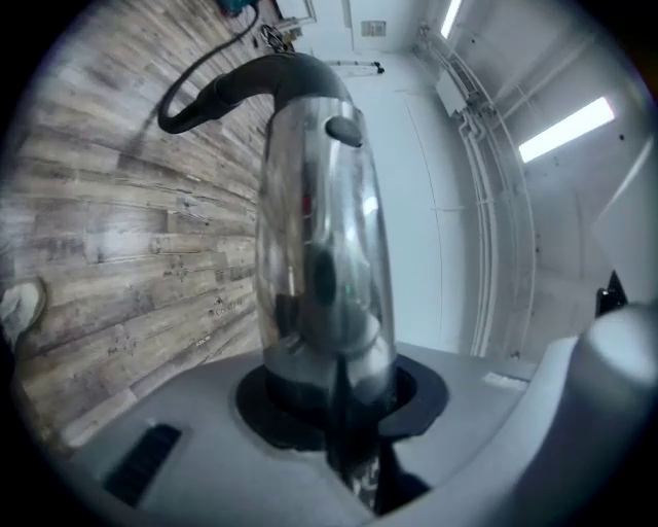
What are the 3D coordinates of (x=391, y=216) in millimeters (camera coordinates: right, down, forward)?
(884, -678, 2289)

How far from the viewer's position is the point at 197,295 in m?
0.59

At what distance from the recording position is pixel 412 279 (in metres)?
2.35

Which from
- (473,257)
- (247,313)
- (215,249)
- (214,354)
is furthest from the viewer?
(473,257)

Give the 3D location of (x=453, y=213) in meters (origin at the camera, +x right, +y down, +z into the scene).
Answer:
(1.994, -0.780, 2.166)

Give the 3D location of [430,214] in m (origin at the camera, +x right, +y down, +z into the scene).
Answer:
(1.540, -0.734, 2.217)

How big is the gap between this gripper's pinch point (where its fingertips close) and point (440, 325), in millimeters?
3204

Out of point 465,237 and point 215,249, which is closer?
point 215,249

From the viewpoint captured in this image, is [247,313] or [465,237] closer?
[247,313]

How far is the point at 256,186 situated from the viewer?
114.9 cm

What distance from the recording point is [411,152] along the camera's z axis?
7.021ft

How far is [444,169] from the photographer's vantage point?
2.10 metres

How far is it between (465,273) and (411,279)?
1.01 metres

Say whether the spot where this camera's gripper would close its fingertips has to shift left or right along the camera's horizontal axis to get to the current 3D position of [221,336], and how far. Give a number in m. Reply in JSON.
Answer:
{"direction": "left", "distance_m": 0.608}

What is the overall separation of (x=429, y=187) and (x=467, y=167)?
97.8 cm

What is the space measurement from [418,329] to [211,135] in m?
3.50

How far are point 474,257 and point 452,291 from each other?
27.42 inches

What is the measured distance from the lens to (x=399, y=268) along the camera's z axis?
2.35 m

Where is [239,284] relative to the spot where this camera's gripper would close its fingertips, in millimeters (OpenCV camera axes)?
(-609, 100, 780)

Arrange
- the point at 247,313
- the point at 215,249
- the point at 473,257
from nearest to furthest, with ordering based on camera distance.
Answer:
the point at 215,249 < the point at 247,313 < the point at 473,257

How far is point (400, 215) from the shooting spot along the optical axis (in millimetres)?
2272

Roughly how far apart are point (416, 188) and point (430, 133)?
1.20 metres

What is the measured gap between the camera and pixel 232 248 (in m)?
0.87

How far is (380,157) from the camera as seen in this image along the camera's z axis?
221.2 cm

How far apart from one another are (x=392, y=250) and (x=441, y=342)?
6.805ft

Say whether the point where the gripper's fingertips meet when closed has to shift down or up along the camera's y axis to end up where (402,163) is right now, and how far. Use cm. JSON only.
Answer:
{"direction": "up", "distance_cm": 164.0}

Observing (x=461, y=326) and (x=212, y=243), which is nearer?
(x=212, y=243)
